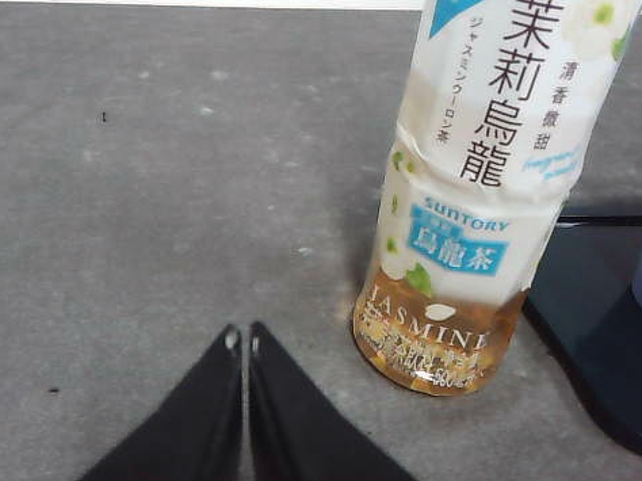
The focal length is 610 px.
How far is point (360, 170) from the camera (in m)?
0.41
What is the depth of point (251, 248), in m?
0.33
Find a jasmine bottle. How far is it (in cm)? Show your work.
Pixel: (493, 140)
Edge pixels: (405, 86), (585, 154)
Span in the image = √((585 - 405)² + (154 - 86)²) = 192 px
Real span ≈ 6.2 cm
Distance = focal length · real span / span in the image = 610 · 6.2 / 192 = 19.7 cm
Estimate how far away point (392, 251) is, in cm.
24.3
